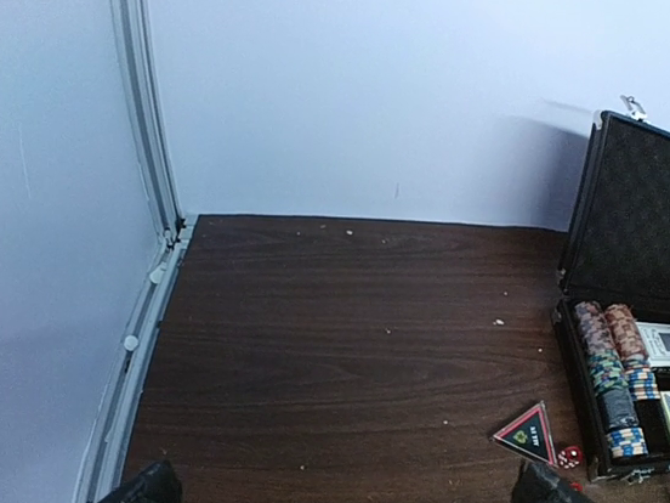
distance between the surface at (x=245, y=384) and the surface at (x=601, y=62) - 54.7 cm
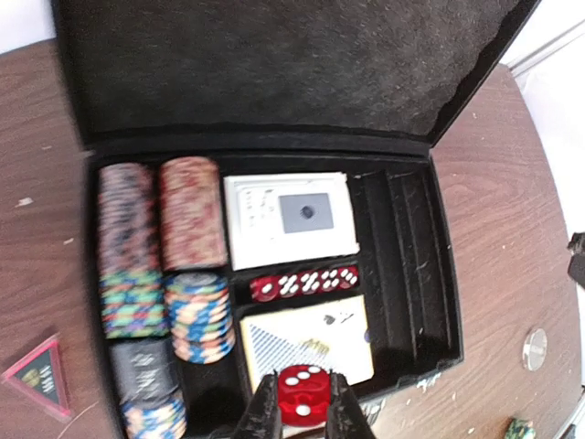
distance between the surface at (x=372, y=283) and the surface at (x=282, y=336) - 9.5 cm
